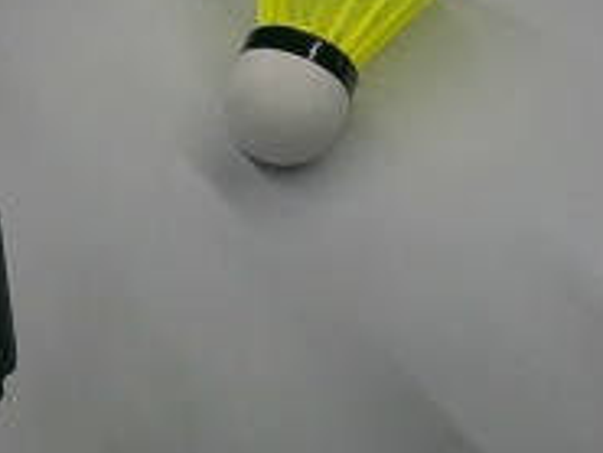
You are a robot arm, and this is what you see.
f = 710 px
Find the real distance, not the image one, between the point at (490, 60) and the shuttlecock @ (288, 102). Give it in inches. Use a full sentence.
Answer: The straight-line distance between the point at (490, 60) and the shuttlecock @ (288, 102) is 2.7 in.
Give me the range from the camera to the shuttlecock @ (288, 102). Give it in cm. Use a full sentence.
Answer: From the lens, the shuttlecock @ (288, 102) is about 14.2 cm away.
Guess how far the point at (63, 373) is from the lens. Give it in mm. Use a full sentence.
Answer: The point at (63, 373) is at a depth of 131 mm.
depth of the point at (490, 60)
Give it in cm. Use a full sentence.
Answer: The point at (490, 60) appears at a camera distance of 18.4 cm.
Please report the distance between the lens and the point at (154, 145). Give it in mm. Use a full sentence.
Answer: In this image, the depth of the point at (154, 145) is roughly 163 mm.
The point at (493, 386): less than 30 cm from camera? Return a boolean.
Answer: True
